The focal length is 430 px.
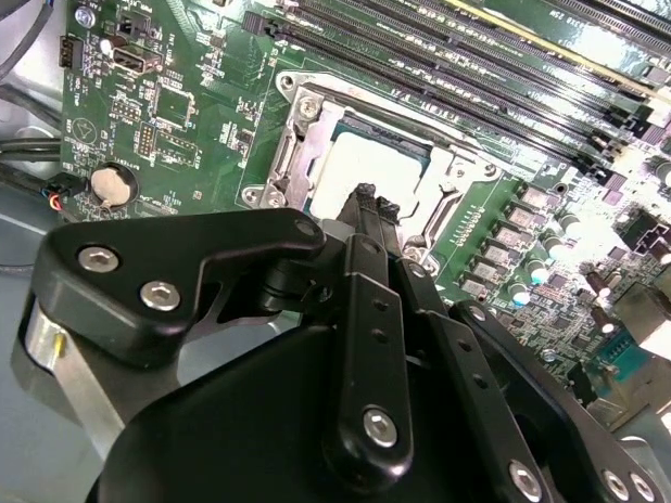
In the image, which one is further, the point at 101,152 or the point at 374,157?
the point at 101,152

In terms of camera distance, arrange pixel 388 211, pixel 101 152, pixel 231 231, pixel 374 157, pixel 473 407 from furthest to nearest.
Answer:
pixel 101 152 → pixel 374 157 → pixel 388 211 → pixel 231 231 → pixel 473 407

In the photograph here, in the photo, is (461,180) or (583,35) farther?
(461,180)

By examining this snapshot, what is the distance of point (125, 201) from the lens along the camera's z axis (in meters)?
0.211

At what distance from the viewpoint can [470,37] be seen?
159mm

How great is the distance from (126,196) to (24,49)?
7.7 cm

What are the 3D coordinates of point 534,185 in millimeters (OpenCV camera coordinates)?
(85, -28, 184)

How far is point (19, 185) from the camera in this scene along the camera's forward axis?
23.9 cm

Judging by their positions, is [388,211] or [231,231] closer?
[231,231]

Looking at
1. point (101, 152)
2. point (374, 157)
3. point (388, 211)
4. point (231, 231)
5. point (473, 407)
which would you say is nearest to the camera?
point (473, 407)

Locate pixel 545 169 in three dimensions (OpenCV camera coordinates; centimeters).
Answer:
(8.9, -3.5, 18.2)

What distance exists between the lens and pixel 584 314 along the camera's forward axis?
0.709 ft

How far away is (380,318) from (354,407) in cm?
2.6

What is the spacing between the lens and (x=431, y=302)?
0.112 m

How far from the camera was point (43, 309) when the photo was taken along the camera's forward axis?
0.070m

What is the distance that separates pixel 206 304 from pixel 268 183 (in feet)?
0.369

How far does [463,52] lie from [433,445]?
0.143 m

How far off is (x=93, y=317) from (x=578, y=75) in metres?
0.177

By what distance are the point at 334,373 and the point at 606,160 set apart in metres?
0.151

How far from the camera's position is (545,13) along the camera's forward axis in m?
0.153

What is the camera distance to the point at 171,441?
55mm

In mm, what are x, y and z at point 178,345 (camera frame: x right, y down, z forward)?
(-26, 16, 72)

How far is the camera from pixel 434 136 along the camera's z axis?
0.588 ft
